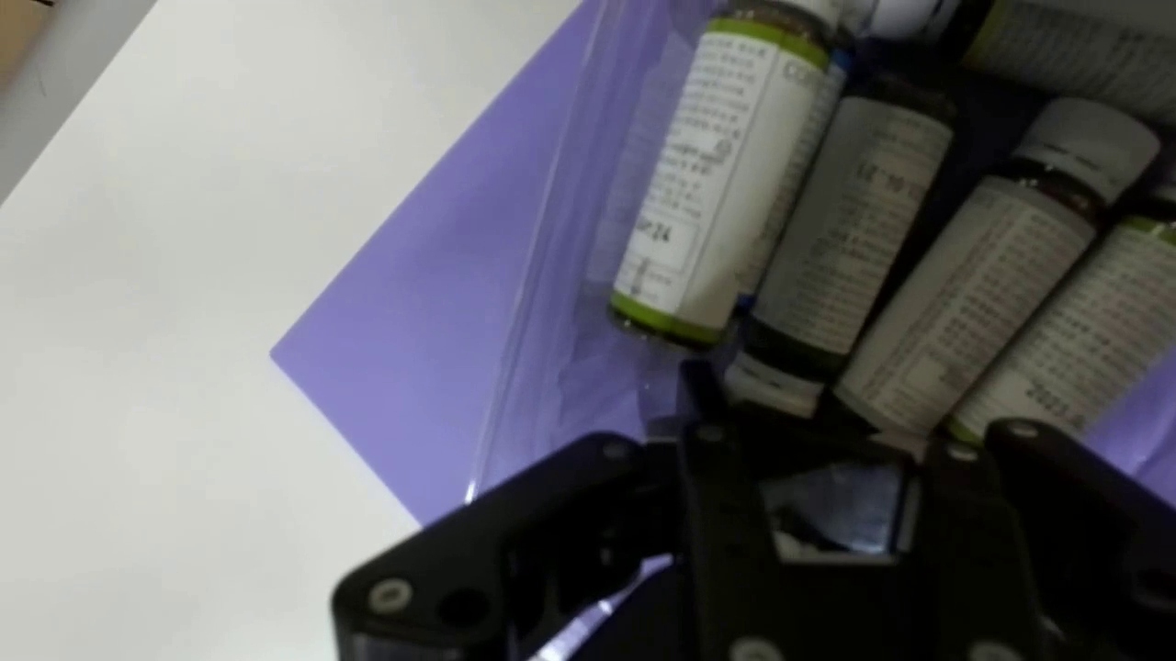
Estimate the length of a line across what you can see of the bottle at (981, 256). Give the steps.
Physical span ≈ 2.4 cm
Opposite edges: (945, 227), (1040, 303)
Span in pixels = √((1040 - 945)² + (303 - 227)²) = 122 px
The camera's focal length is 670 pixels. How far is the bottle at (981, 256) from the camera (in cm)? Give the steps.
Depth = focal length · physical span / span in pixels = 670 · 2.4 / 122 = 13.2 cm
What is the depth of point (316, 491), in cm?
21.0
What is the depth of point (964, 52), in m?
0.138
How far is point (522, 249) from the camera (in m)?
0.182
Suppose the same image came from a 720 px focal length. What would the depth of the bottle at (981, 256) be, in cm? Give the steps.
Depth = focal length · physical span / span in pixels = 720 · 2.4 / 122 = 14.2 cm
